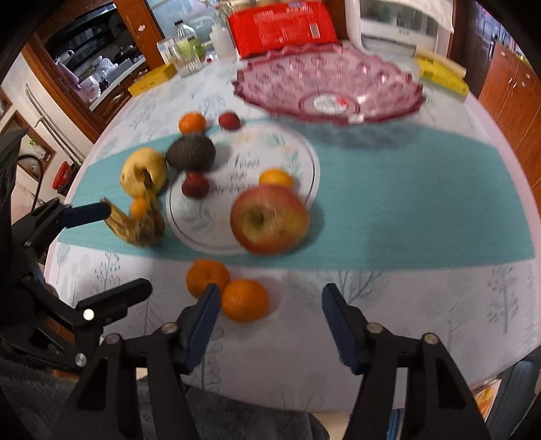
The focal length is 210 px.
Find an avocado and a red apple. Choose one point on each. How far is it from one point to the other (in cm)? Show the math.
Avocado: pixel (192, 152), depth ~ 22.4 cm
Red apple: pixel (269, 219), depth ~ 15.6 cm
Gap in the image plane ~ 12.8 cm
Depth gap = 22.4 - 15.6 = 6.8 cm
Distance = sqrt(gap in the image plane**2 + depth gap**2) = sqrt(12.8**2 + 6.8**2) = 14.5 cm
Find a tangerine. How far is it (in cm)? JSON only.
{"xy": [245, 300], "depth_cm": 15.5}
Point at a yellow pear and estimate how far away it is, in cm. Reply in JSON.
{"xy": [147, 159], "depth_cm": 22.1}
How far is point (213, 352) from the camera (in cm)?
17.2
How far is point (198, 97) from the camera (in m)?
0.37
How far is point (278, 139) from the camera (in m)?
0.26
